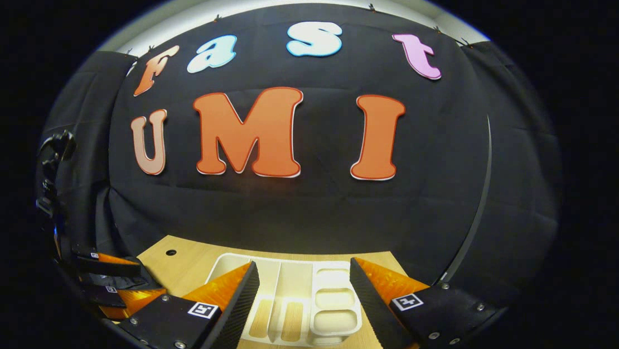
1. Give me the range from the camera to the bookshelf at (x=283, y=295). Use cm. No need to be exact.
Its depth is about 41 cm.
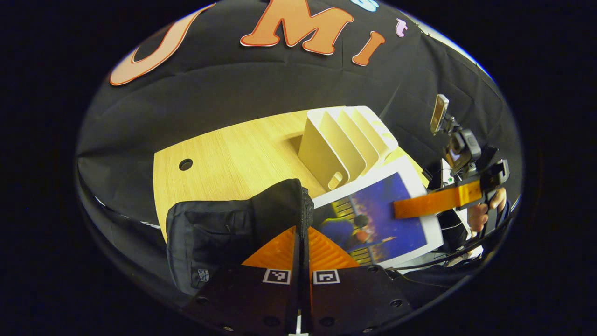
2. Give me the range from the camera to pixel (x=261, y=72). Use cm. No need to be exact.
Its depth is about 39 cm.
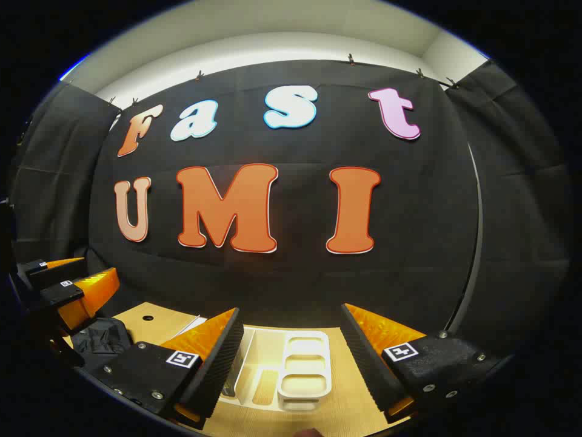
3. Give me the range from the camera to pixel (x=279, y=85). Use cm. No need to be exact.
Its depth is about 56 cm.
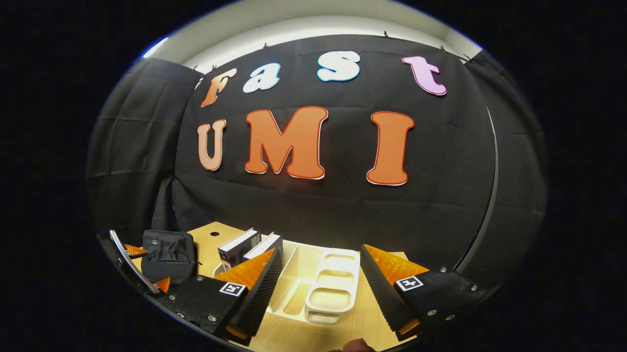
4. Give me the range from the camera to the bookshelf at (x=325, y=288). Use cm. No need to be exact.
Its depth is about 27 cm.
